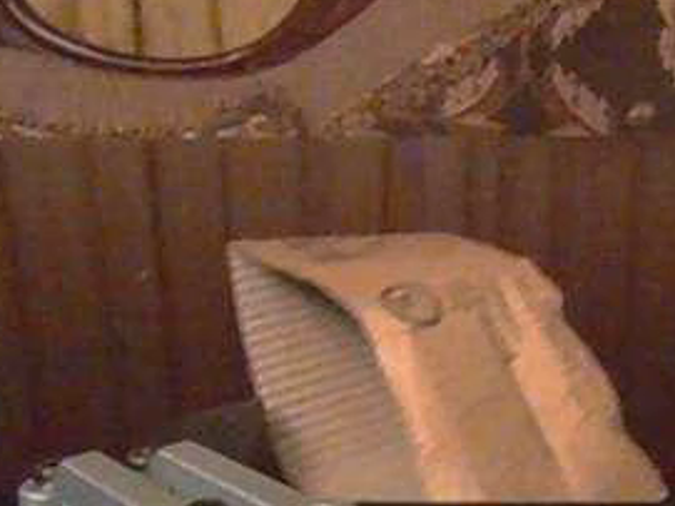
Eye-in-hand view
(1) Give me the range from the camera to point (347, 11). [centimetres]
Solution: It's about 171.4 centimetres away.
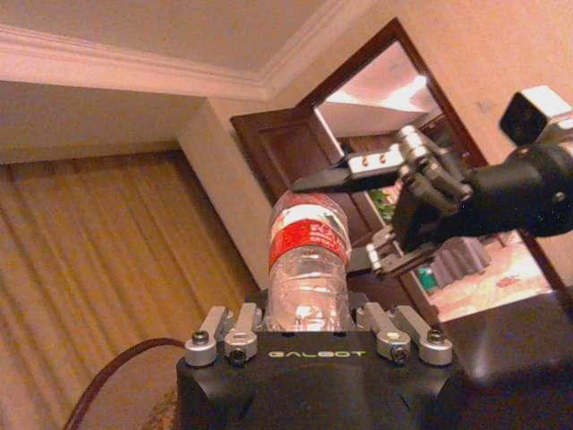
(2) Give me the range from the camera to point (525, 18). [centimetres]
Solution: It's about 161.8 centimetres away.
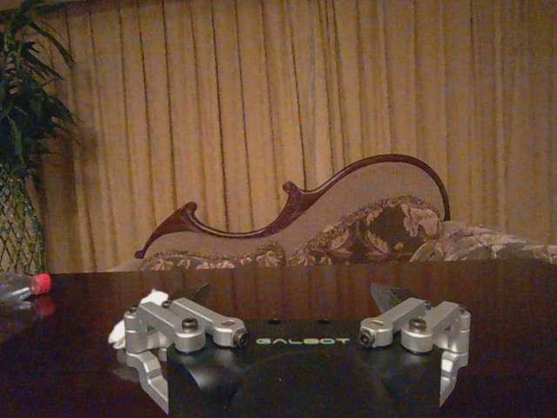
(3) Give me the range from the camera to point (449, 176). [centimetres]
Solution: It's about 224.5 centimetres away.
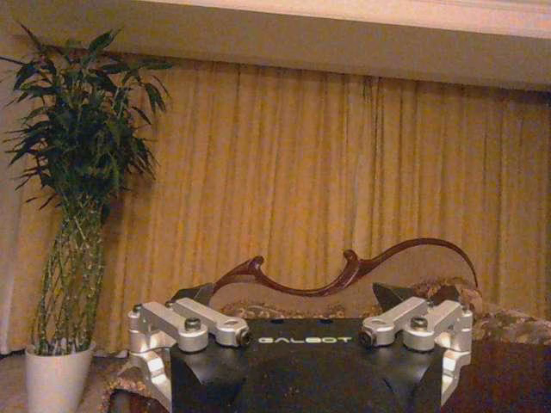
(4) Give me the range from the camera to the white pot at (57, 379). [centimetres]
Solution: It's about 173.3 centimetres away.
